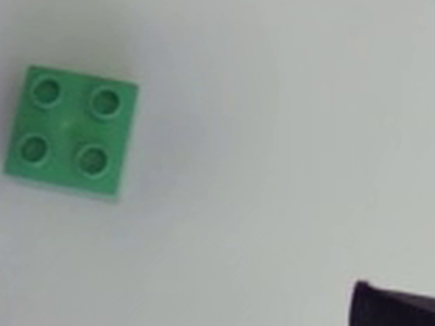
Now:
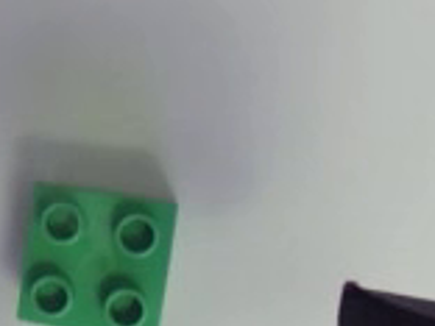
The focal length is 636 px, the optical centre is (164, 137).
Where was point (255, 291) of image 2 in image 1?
[200, 175]
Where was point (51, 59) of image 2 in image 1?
out of view
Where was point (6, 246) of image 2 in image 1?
out of view
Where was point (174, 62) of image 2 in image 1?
out of view
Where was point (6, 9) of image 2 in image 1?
out of view
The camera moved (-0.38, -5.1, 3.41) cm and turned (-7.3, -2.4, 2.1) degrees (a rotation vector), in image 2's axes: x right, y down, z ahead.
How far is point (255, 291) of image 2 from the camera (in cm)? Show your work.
Match in image 1: (200, 175)
Lens distortion: small
With the camera's turn undone = (200, 175) rotated by (7.3, 2.4, -2.1) degrees = (227, 92)
Shift in y = 92 - 291 = -199 px
Pixels from centre = 92 - 137 = -45 px
Depth = (focal length × move down - pixels from centre × move ahead) / shift = (636 × (-5.1) - (-45) × 3.41) / (-199) = (-3243.6 - (-153.45)) / (-199) = -3090.15 / (-199) = 15.5 cm
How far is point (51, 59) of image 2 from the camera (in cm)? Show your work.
Match in image 1: out of view, so can't triangulate
Estimated depth ≈ 15.7 cm
